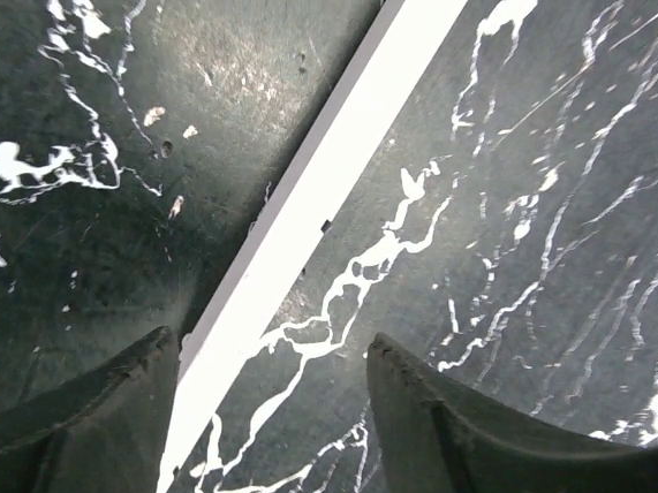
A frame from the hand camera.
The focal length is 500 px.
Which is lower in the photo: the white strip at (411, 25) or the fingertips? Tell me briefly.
In the photo, the fingertips appear lower than the white strip at (411, 25).
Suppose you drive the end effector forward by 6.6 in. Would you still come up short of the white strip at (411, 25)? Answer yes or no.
No.
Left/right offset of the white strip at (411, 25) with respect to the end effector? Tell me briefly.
Measured left/right from the fingertips, the white strip at (411, 25) sits 1.8 in to the right.
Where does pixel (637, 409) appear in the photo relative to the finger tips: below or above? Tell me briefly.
In the photo, pixel (637, 409) is below the finger tips.
